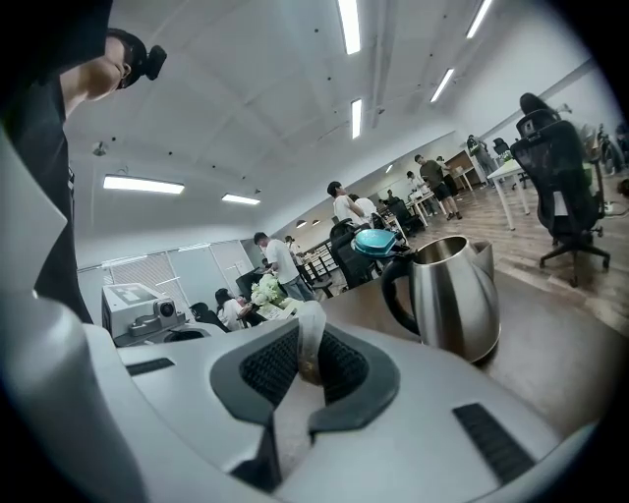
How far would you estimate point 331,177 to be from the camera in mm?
4305

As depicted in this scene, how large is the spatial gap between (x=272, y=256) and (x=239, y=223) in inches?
130.48

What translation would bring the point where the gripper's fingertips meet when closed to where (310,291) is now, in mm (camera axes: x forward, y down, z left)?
(2436, 710, 24)

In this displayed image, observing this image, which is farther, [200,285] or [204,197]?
[204,197]

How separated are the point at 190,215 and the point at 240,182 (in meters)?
1.657

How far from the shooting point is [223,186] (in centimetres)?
350.1

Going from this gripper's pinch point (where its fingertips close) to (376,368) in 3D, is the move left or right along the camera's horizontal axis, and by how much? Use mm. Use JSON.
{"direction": "right", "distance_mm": 35}

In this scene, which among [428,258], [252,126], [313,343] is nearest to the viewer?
[313,343]

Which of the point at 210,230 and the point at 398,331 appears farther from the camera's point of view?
the point at 210,230

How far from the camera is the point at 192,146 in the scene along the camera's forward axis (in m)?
2.022

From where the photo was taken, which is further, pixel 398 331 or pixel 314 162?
pixel 314 162

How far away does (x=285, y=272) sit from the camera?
2.210m

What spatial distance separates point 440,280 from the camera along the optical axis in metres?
0.159

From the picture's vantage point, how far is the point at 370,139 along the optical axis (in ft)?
12.420

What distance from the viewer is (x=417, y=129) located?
327.9cm

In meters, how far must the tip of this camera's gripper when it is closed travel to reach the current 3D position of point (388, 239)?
0.222

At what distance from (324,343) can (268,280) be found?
2.405 feet

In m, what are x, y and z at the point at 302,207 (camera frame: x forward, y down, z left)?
(4.682, -1.299, 0.311)

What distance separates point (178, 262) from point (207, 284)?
774mm

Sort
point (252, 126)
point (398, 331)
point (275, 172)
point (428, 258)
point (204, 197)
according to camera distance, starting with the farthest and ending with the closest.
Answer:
point (275, 172)
point (204, 197)
point (252, 126)
point (398, 331)
point (428, 258)

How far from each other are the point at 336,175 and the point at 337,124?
147.4 cm

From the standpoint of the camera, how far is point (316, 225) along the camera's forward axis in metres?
5.410

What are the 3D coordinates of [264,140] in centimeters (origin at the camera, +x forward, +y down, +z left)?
(292.0, -248.6, 108.9)

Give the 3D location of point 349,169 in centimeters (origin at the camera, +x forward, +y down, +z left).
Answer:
(415.2, -240.3, -114.8)

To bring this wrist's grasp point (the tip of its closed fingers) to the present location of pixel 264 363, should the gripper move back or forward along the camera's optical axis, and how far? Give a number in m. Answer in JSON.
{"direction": "back", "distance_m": 0.041}

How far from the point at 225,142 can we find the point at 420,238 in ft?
15.610

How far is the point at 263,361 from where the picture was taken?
0.065 metres
